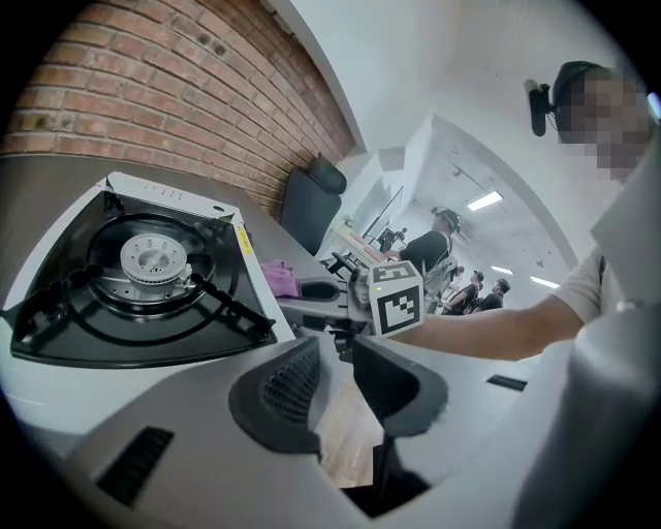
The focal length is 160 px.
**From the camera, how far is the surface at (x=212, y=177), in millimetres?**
522

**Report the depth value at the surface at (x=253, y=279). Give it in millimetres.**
178

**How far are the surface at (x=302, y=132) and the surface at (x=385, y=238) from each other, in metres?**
3.053

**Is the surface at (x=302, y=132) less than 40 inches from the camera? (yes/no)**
yes

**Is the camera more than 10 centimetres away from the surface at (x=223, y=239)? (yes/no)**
yes

